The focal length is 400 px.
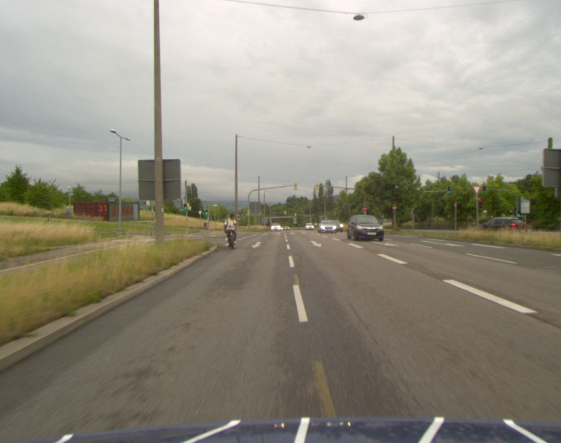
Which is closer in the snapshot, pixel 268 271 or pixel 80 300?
pixel 80 300

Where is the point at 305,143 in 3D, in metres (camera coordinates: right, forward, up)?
(3.19, 46.93, 9.28)

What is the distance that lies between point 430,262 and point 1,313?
11055 millimetres

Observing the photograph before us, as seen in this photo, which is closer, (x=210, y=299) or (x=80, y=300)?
(x=80, y=300)

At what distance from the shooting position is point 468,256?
47.9ft

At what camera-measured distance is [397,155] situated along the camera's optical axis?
1731 inches

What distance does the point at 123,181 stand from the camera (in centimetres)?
3423

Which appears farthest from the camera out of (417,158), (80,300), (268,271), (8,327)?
(417,158)

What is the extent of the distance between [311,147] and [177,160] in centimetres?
3398

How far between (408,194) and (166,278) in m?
36.9

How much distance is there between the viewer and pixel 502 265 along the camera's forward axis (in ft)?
39.0

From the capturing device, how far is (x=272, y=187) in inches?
2080

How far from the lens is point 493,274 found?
10.1m

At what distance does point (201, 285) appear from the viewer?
9969 millimetres

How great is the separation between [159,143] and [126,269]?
8874 millimetres

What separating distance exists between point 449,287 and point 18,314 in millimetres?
7905

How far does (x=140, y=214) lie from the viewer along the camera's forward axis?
66.3m

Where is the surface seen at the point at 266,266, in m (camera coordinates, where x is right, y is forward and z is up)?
(-0.39, 12.78, -1.45)

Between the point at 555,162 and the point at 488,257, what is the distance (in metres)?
8.10

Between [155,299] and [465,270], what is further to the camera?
[465,270]

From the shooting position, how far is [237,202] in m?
48.7

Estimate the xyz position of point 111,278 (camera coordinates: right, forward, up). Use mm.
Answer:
(-3510, 8578, -1182)

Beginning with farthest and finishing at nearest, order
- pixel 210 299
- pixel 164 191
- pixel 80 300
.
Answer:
pixel 164 191 > pixel 210 299 > pixel 80 300
